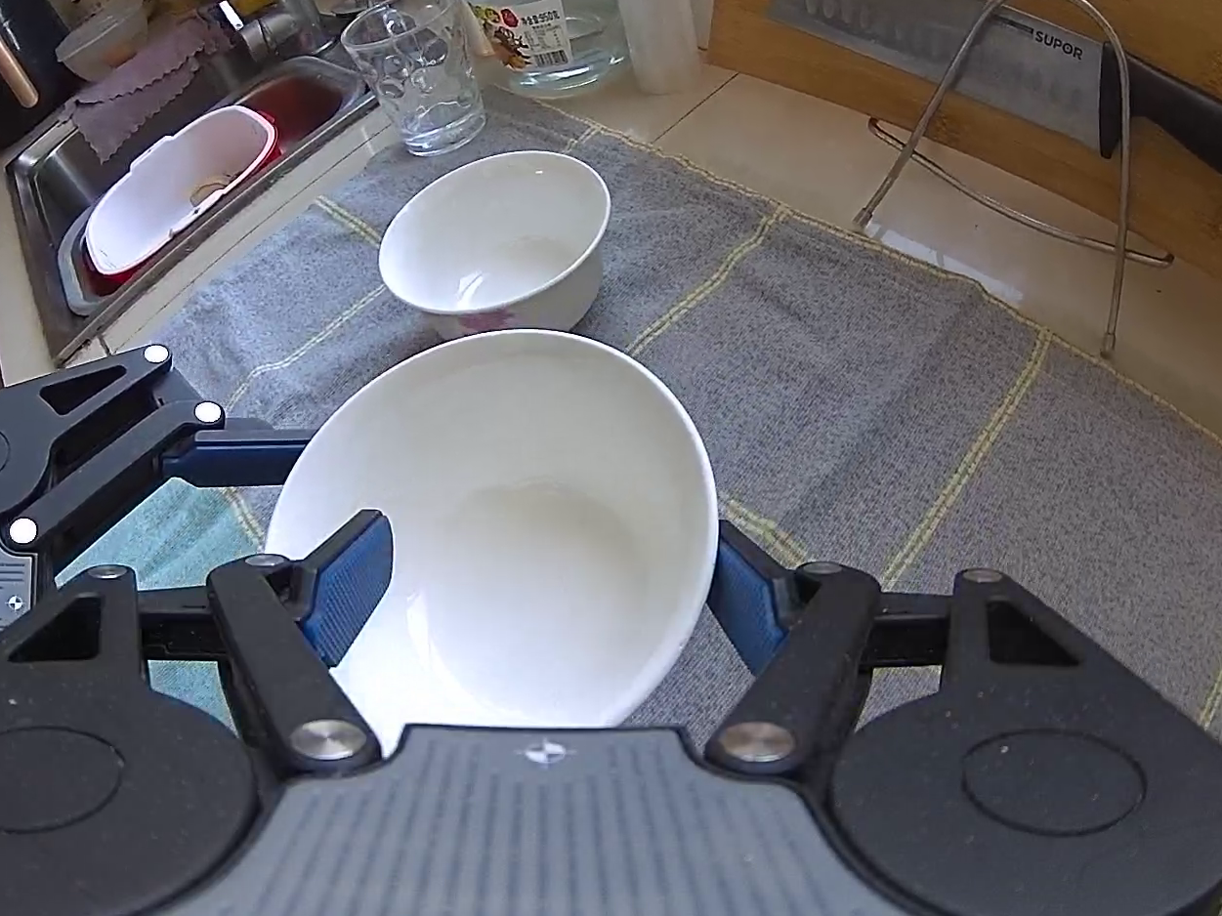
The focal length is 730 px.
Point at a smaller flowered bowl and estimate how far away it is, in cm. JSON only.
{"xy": [497, 244], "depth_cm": 37.2}
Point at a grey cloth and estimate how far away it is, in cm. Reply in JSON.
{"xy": [912, 395], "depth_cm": 27.6}
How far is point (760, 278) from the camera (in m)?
0.335
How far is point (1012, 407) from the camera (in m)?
0.260
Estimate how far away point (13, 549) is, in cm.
13.2
